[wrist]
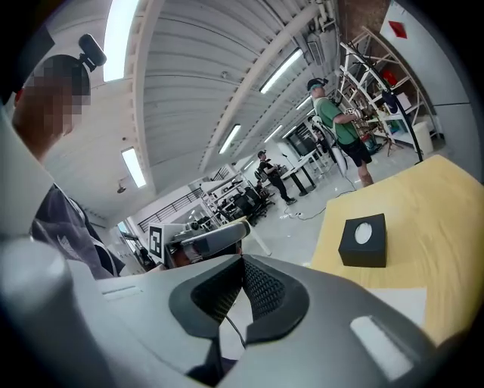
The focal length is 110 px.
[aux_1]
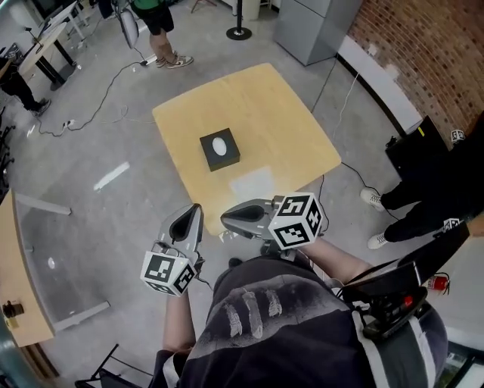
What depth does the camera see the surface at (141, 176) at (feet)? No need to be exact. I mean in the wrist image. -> about 6 ft
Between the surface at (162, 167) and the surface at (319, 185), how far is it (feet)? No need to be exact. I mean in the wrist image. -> about 14 ft
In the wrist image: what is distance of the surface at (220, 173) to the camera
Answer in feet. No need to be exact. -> about 15 ft
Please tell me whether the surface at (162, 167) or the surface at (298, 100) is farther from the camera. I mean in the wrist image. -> the surface at (298, 100)
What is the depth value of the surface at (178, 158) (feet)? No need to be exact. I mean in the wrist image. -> about 9 ft
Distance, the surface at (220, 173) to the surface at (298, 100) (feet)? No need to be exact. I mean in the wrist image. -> about 15 ft
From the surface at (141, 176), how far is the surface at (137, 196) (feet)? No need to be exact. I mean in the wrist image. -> about 5 ft
